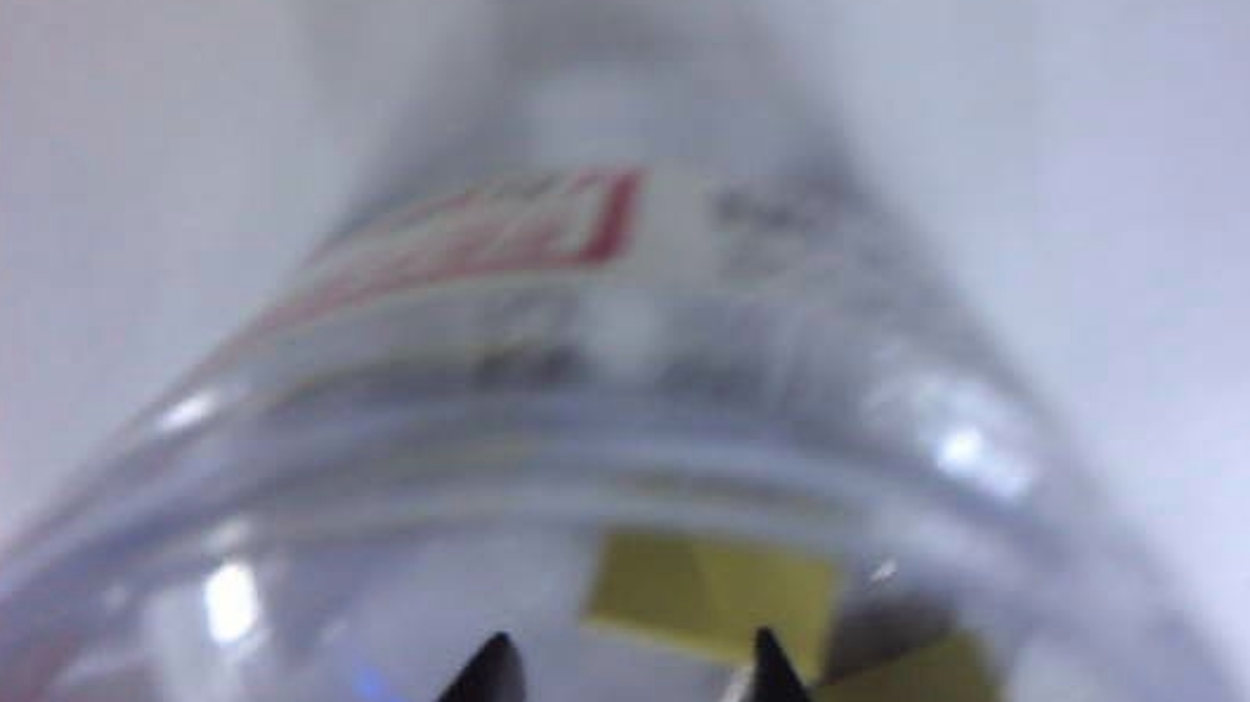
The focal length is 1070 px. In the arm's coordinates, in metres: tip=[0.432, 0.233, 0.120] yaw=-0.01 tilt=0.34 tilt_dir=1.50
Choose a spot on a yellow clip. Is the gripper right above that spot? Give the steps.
Yellow clip: at (686, 592)
Going straight down, the gripper lands at: (662, 520)
Gap right in the picture ≈ 0.003 m
Gap up in the picture ≈ -0.006 m
Picture right, in the arm's axes = (cos(yaw), sin(yaw)) = (cos(-0.01), sin(-0.01)) = (1.000, -0.010)
Picture up, in the arm's axes = (-sin(yaw), cos(yaw)) = (0.010, 1.000)
Move = gap right · picture right + gap up · picture up = 0.003 · (1.000, -0.010) + (-0.006) · (0.010, 1.000) = (0.003, -0.006) m
Target = tip + move = (0.432, 0.233) + (0.003, -0.006) = (0.435, 0.227) m
Length of the move = √(0.003² + (-0.006)²) = 0.007 m
Lined up (within 0.02 m)? 0.007 < 0.02, so yes
